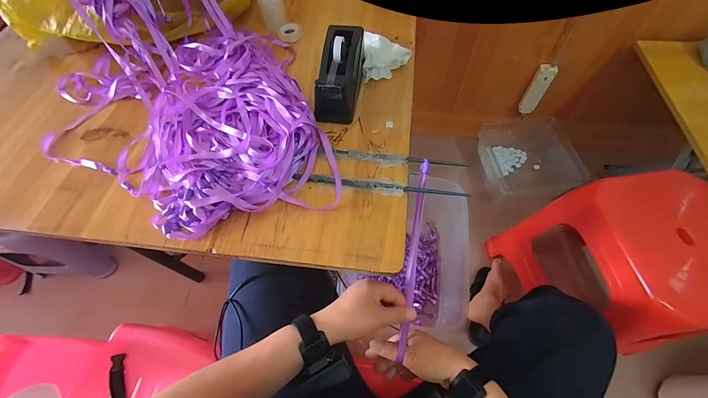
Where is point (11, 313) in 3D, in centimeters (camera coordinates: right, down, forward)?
(-128.4, 42.8, 111.4)

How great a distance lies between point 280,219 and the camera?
0.384 meters

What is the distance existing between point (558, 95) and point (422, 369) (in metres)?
1.154

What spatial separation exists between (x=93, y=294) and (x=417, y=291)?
47.57 inches

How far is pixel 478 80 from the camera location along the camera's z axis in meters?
1.101

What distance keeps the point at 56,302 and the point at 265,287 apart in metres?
1.175

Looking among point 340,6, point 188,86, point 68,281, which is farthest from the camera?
point 68,281

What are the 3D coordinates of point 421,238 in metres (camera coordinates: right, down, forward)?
(0.254, 0.147, 1.111)

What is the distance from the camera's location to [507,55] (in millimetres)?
1016

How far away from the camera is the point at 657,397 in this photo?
2.831 feet

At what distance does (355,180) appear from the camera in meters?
0.408

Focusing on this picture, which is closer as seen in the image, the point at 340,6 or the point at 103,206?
the point at 103,206

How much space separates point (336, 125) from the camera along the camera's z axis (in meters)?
0.459

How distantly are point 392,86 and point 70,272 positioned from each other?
1.313m

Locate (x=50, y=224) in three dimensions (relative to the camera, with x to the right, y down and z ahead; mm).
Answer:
(-400, 33, 392)

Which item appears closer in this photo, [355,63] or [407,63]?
[355,63]

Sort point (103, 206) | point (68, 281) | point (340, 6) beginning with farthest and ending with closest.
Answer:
point (68, 281)
point (340, 6)
point (103, 206)

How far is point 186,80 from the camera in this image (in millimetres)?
499

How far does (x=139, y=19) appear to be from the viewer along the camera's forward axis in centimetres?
48.8

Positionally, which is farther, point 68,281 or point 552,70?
point 68,281

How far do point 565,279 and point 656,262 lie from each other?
556 millimetres

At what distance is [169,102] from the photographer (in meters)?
0.469

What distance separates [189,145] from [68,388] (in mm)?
672
